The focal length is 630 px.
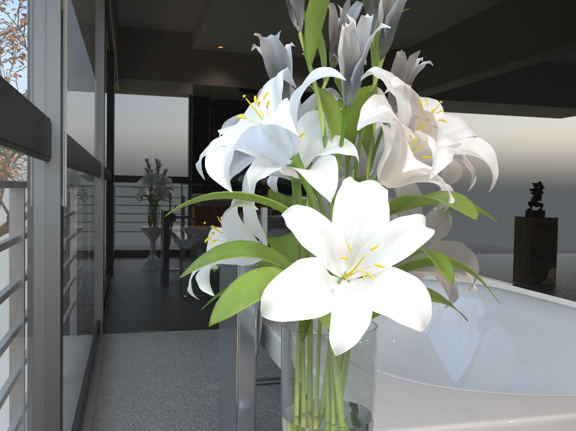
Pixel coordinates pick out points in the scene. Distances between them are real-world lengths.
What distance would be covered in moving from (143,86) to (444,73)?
6.91 feet

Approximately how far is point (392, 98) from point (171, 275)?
132 inches

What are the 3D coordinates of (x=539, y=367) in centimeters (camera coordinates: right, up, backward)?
(95, -57, -236)

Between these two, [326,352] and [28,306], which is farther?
[28,306]

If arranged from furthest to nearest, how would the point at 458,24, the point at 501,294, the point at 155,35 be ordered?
1. the point at 458,24
2. the point at 155,35
3. the point at 501,294

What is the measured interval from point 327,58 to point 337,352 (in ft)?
12.5

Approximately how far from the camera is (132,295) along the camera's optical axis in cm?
406

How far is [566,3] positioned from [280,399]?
3.77 meters

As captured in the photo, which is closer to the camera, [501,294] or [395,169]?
[395,169]

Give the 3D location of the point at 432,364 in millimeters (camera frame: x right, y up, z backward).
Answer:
(659, -678, -2860)

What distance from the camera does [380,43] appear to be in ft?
2.81

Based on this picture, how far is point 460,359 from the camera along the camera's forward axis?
110 inches

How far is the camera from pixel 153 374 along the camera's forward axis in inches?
125

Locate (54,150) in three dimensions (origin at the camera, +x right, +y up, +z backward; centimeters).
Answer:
(-51, 14, -141)

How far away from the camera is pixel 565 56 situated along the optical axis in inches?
188

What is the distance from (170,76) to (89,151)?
703mm

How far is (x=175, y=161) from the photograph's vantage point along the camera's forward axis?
409cm

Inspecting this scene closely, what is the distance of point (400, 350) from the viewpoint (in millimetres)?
2943

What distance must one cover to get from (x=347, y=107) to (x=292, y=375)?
38cm

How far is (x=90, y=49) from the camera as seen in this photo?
3987 mm

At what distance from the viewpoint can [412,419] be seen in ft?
3.91

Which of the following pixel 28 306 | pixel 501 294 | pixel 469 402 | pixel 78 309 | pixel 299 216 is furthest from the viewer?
pixel 78 309

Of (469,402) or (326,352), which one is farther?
(469,402)
